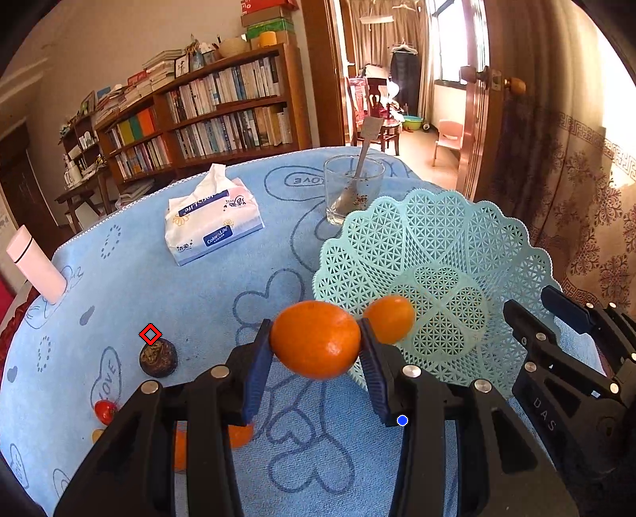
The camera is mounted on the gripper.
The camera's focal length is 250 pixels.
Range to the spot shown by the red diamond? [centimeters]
21 cm

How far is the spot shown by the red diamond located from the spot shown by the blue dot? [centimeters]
26 cm

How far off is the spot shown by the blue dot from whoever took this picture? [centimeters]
6 cm

